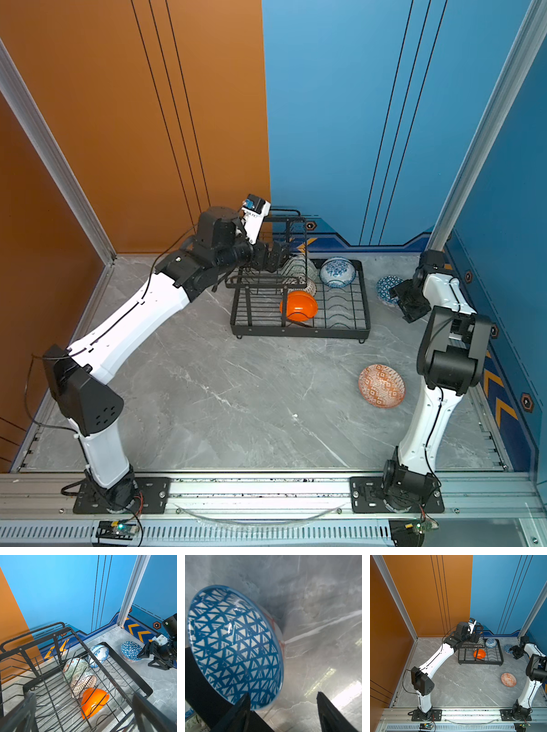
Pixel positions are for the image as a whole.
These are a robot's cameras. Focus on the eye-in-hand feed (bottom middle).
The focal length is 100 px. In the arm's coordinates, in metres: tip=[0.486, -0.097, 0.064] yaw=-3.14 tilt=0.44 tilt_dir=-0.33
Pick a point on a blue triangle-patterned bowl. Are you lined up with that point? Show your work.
Blue triangle-patterned bowl: pixel (234, 646)
Going straight down, the gripper lands at: (297, 668)
Gap right in the picture ~ -0.090 m
Gap up in the picture ~ 0.023 m
Picture right, in the arm's axes = (cos(yaw), sin(yaw)) = (cos(-3.14), sin(-3.14)) = (-1.000, -0.002)
Picture up, in the arm's axes = (-sin(yaw), cos(yaw)) = (0.002, -1.000)
Move = gap right * picture right + gap up * picture up = -0.090 * (-1.000, -0.002) + 0.023 * (0.002, -1.000) = (0.090, -0.023) m
New position = tip + move = (0.486, -0.097) + (0.090, -0.023) = (0.576, -0.120) m
Length of the move = sqrt(0.090**2 + (-0.023)**2) = 0.093 m
Lined up (within 0.02 m)? 0.093 >= 0.02, so no
